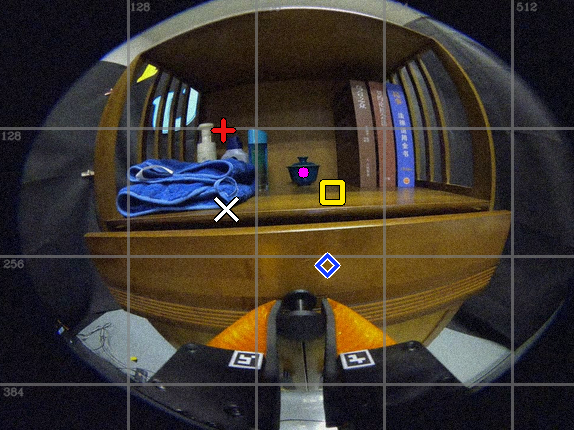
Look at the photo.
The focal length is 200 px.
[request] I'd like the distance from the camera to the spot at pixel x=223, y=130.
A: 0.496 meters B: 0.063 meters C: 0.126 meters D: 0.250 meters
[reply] A
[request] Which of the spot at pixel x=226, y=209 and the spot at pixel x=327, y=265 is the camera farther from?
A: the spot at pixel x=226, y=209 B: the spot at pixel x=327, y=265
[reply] A
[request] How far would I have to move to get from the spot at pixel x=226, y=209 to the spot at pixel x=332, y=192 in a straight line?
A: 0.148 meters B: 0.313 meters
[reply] A
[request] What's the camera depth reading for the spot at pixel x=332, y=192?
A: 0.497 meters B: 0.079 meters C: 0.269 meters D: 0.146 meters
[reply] C
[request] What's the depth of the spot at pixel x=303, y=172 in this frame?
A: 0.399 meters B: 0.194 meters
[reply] A
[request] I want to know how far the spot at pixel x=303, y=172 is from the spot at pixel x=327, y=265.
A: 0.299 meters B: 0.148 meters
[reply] A
